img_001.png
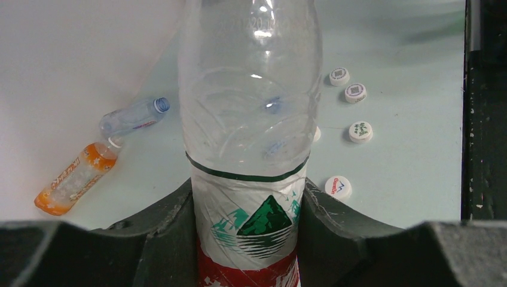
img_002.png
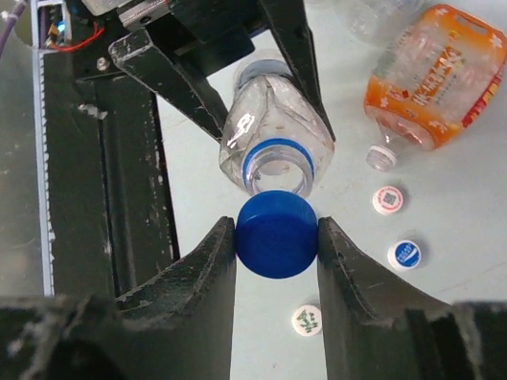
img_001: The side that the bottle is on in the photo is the left.
